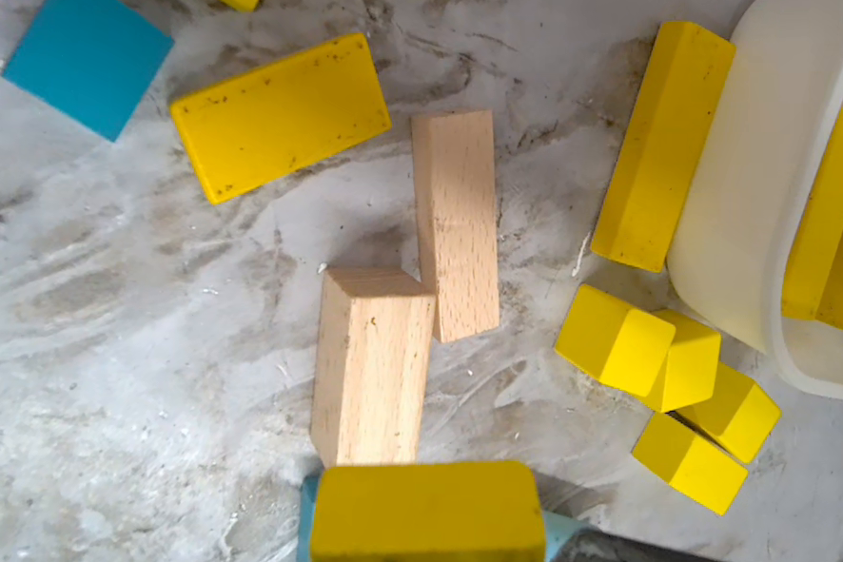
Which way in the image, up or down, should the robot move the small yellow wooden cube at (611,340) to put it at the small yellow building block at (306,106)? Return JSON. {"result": "up"}
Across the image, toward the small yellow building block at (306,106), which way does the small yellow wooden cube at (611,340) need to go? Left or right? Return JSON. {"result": "left"}
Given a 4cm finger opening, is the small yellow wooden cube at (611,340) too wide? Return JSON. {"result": false}
